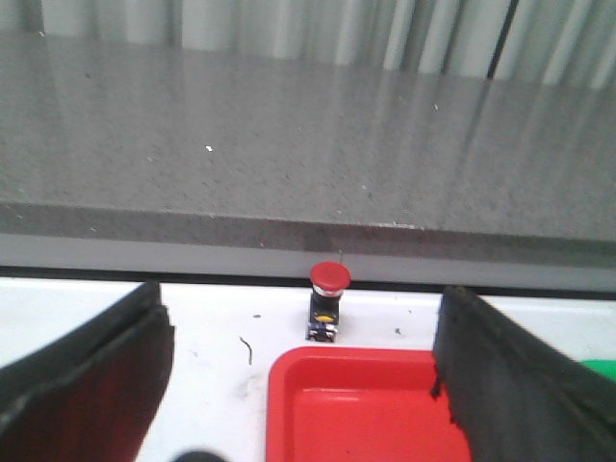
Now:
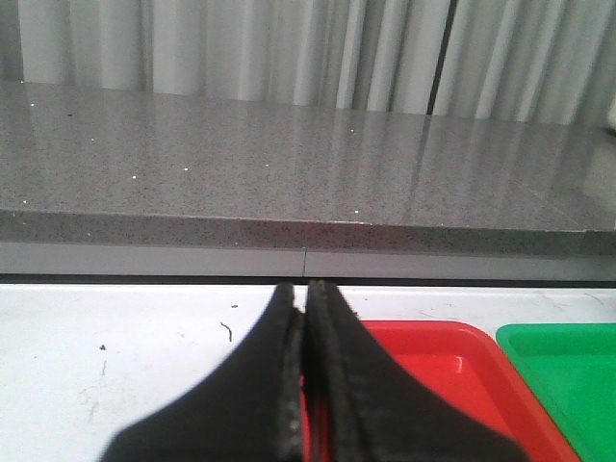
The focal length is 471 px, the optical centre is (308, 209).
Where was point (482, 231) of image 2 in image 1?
[559, 241]
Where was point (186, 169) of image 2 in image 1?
[209, 149]
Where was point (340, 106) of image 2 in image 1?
[388, 66]
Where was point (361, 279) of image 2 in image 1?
[407, 285]
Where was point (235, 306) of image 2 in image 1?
[258, 316]
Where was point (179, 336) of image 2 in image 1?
[192, 356]
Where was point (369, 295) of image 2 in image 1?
[414, 305]
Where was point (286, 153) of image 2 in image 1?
[324, 128]
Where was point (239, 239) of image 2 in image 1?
[265, 240]
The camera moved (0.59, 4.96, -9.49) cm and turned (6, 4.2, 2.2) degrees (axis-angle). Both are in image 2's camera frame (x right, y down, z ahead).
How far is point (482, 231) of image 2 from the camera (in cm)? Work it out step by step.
Match in image 1: (559, 241)
Lens distortion: small
Corrected for the turn = (559, 241) rotated by (-6, -4.2, -2.2) degrees = (521, 280)
Shift in y = 280 - 231 = 49 px
Pixels from centre = 280 - 209 = 71 px
Depth = (focal length · move down - pixels from centre · move ahead) / shift = (471 · 4.96 - 71 · (-9.49)) / 49 = (2336.16 - (-673.79)) / 49 = 3009.95 / 49 = 61.4 cm
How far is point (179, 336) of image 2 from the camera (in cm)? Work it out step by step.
Match in image 1: (192, 356)
Lens distortion: small
Corrected for the turn = (192, 356) rotated by (-6, -4.2, -2.2) degrees = (156, 421)
Shift in y = 421 - 336 = 85 px
Pixels from centre = 421 - 209 = 212 px
Depth = (focal length · move down - pixels from centre · move ahead) / shift = (471 · 4.96 - 212 · (-9.49)) / 85 = (2336.16 - (-2011.88)) / 85 = 4348.04 / 85 = 51.2 cm
